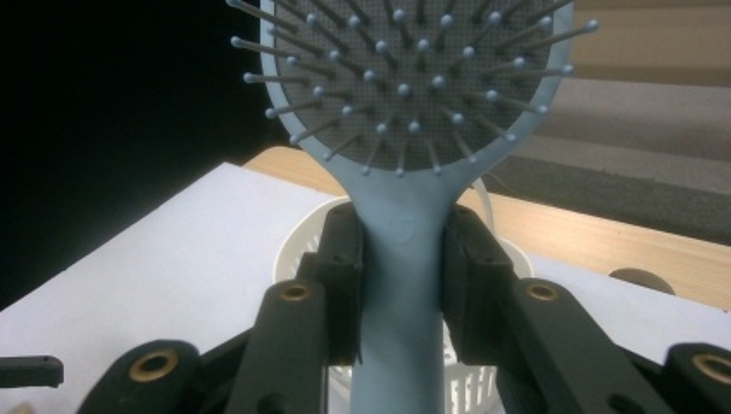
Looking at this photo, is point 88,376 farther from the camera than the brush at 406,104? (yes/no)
Yes
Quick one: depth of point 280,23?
About 8.0 cm
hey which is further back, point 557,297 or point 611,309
Point 611,309
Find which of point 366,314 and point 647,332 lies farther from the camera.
Point 647,332
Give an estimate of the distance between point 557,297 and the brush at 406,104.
About 4.9 cm
